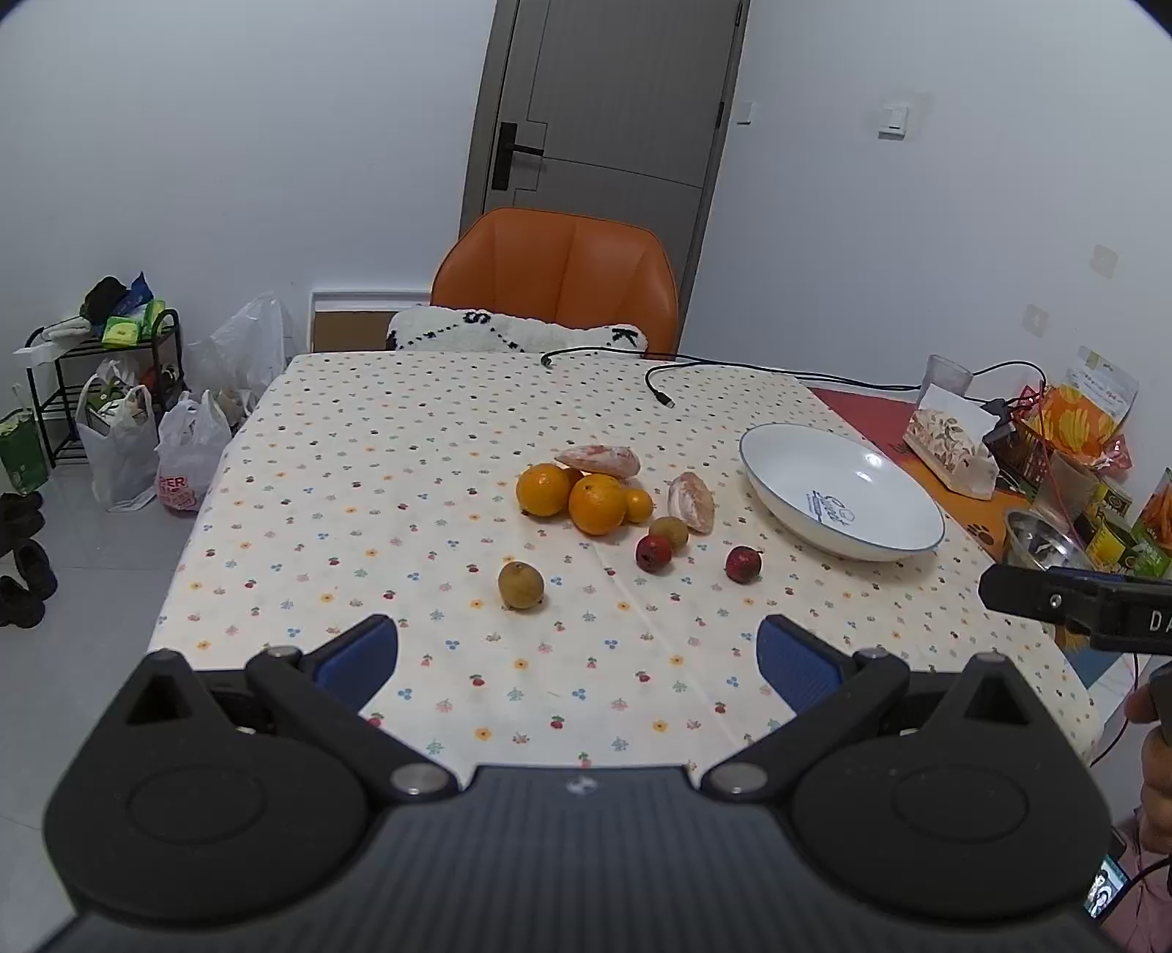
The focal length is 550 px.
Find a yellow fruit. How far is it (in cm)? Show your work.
Pixel: (543, 487)
Edge pixels: (516, 490), (570, 490)
Size in pixels = 570 - 516 = 54 px
Real size: about 3.8 cm
Distance = focal length * real size / size in pixels = 550 * 3.8 / 54 = 38.7 cm
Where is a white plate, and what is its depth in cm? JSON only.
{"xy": [836, 491], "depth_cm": 49.2}
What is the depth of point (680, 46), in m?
1.411
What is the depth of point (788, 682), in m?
0.117
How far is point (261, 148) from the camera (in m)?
1.254
